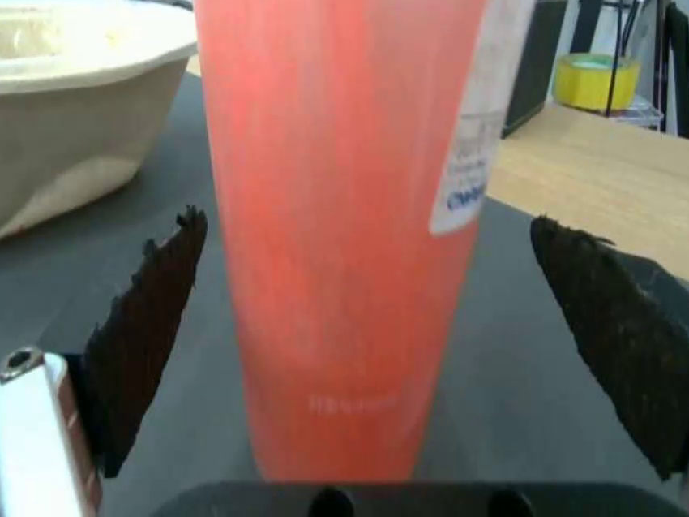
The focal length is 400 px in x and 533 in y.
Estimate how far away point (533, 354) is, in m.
0.161
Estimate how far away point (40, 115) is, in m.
0.163
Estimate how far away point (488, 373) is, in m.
0.153
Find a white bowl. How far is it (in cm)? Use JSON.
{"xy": [62, 88], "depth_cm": 15.6}
